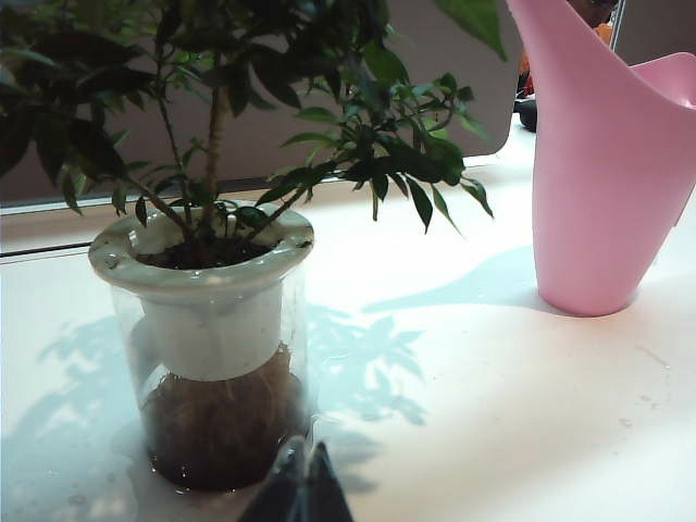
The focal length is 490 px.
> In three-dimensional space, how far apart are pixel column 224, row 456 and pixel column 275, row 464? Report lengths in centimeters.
3.2 cm
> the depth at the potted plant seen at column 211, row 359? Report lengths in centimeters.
24.7 cm
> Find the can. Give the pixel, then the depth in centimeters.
column 604, row 185, 37.4 cm
